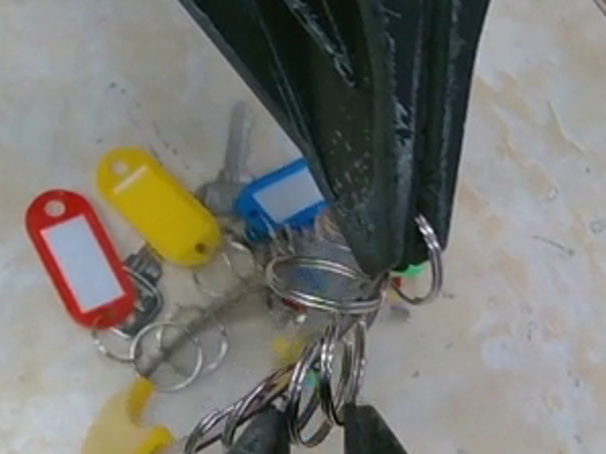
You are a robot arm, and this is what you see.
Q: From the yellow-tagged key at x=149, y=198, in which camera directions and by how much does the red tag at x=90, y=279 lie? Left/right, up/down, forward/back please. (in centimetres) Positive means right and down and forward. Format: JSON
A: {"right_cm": -1.7, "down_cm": 2.7, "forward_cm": -0.9}
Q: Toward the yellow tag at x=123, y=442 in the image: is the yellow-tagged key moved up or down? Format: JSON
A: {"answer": "down"}
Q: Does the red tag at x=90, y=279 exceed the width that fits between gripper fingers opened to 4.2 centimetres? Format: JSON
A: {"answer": false}
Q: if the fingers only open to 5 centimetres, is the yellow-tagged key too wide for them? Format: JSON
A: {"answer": false}
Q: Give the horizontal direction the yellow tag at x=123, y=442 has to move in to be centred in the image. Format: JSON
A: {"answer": "right"}
